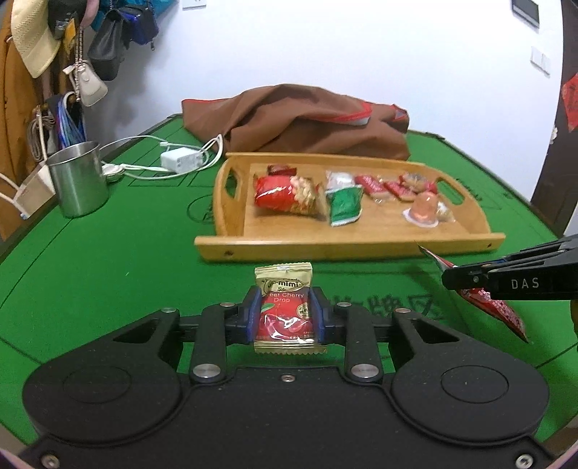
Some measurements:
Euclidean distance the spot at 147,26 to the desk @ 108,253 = 65.1 cm
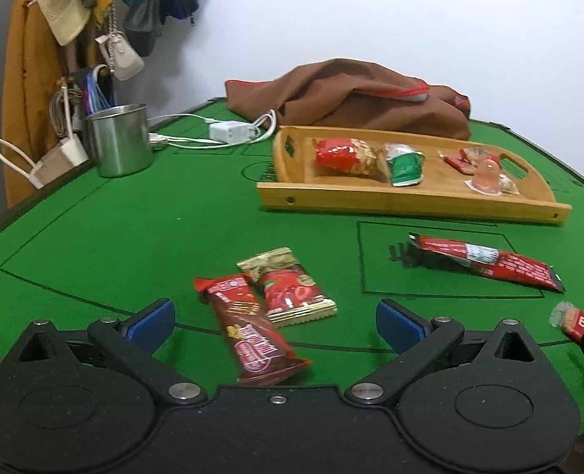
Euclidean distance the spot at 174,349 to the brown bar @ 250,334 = 4.7 cm
